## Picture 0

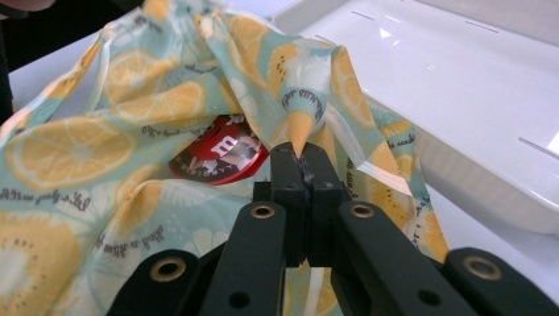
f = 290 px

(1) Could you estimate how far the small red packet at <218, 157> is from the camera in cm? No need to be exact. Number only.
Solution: 17
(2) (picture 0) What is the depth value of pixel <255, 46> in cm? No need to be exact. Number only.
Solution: 16
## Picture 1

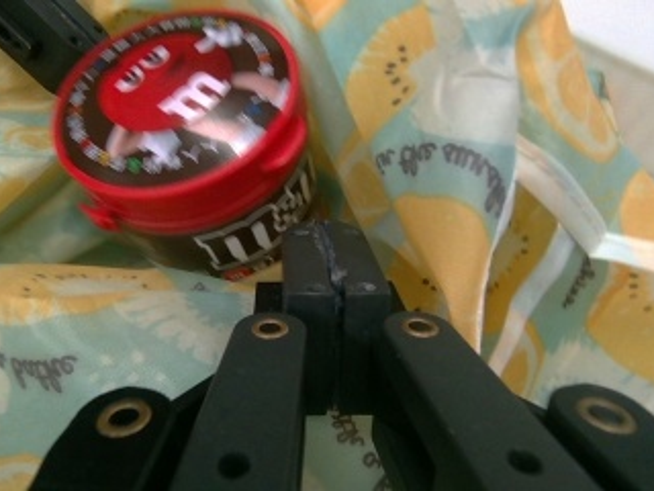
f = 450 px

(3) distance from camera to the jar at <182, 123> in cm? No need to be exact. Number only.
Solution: 10
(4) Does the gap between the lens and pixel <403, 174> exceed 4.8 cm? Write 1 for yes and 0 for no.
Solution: 1
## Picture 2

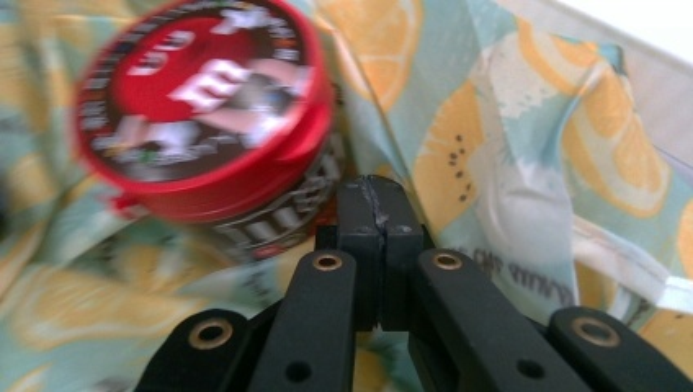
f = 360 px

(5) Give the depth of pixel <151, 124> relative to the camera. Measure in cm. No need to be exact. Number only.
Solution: 8
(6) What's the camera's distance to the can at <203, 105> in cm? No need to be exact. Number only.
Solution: 8
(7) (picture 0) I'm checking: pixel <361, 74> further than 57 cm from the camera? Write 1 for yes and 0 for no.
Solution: 0
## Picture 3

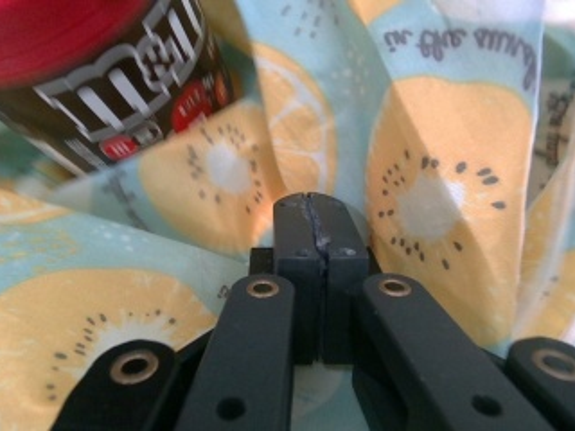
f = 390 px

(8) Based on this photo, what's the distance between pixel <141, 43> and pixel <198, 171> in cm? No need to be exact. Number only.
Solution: 4
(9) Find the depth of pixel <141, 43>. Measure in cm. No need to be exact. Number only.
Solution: 8
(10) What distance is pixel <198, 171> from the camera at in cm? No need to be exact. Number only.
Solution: 11
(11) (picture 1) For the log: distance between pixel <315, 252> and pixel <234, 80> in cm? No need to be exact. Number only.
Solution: 5
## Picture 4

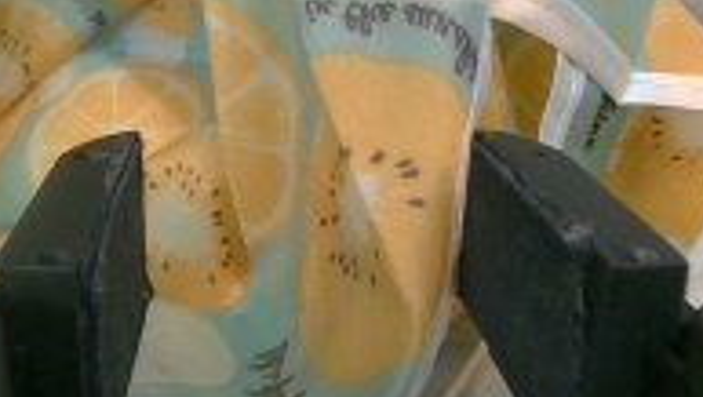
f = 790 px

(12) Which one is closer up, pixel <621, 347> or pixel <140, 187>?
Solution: pixel <621, 347>
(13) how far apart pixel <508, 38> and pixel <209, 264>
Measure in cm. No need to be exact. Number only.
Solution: 7
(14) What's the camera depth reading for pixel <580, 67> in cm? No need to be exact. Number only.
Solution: 13
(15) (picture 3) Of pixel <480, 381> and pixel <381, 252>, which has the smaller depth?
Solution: pixel <480, 381>
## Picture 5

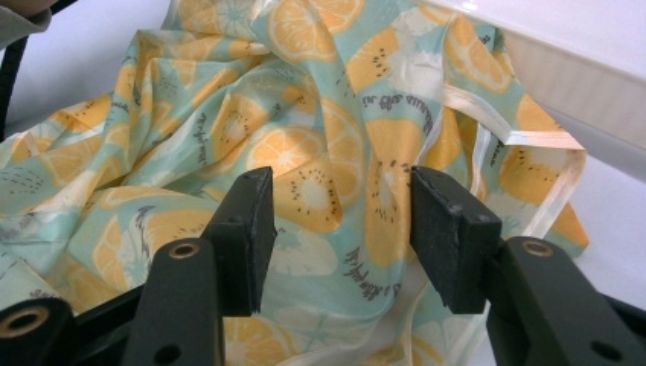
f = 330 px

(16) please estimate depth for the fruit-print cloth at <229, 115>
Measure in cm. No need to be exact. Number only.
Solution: 19
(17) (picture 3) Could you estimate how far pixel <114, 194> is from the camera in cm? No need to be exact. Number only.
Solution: 11
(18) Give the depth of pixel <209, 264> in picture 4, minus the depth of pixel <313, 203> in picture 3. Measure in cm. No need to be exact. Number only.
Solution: 5
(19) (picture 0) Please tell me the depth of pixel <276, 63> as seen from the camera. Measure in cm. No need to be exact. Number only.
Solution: 14
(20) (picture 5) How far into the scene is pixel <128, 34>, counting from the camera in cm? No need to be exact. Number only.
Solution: 34
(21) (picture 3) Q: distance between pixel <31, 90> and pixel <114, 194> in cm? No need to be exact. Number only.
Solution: 4
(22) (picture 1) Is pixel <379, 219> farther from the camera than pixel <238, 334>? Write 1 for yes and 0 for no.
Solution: 1
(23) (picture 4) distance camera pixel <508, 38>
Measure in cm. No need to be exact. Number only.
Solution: 13
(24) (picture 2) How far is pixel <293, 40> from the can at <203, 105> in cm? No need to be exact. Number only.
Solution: 3
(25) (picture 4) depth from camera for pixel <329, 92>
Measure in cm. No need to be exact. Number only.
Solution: 11
